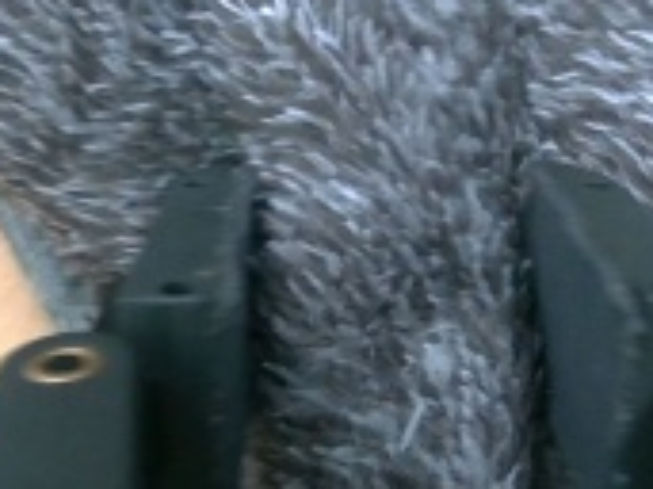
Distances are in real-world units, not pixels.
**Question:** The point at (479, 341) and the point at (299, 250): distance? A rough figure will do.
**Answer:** 1 in

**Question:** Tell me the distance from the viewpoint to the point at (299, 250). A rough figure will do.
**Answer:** 4 in

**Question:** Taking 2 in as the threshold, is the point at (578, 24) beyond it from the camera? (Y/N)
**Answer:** Y

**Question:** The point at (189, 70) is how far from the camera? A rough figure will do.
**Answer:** 4 in

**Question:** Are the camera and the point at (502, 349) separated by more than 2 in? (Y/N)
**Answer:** Y

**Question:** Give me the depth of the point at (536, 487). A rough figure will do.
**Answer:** 4 in

